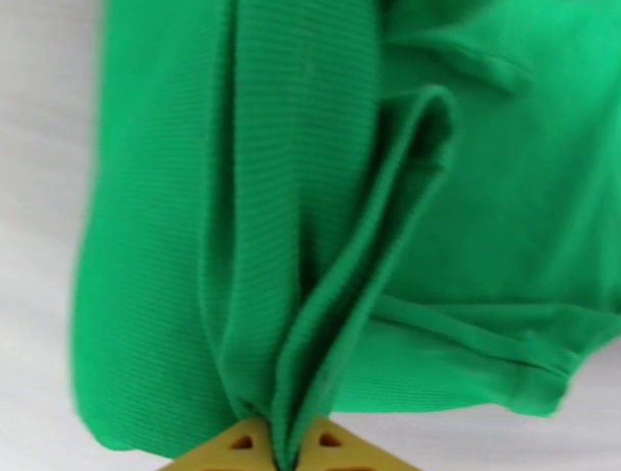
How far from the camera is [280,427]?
76 mm

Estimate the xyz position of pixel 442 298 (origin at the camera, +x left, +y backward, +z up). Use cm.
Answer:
(-5.5, -17.2, -2.6)

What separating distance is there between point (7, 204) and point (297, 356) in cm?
14.2

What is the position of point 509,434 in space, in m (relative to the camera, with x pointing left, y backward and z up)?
(-0.105, -0.186, -0.104)

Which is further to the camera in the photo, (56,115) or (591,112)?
(591,112)

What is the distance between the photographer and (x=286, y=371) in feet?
0.264

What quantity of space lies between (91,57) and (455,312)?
184 mm

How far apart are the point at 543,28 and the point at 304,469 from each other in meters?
0.214

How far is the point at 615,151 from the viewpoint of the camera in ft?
0.605

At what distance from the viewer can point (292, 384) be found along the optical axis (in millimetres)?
81

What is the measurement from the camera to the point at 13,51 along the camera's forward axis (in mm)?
140

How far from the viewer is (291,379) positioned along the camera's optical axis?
3.19 inches

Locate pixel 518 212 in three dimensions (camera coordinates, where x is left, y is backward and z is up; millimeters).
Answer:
(-94, -177, 10)

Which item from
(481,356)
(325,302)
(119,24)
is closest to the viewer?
(325,302)

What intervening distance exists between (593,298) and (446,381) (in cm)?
10.0

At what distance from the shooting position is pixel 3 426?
0.476 ft

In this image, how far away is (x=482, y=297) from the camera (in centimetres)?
17.5

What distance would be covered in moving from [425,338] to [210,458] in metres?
0.113

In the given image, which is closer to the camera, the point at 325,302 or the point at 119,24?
the point at 325,302

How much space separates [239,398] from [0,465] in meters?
0.175

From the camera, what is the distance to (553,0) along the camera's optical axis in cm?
16.9

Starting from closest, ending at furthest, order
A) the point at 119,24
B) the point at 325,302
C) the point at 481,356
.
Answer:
1. the point at 325,302
2. the point at 119,24
3. the point at 481,356

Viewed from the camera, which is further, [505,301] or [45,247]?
[505,301]
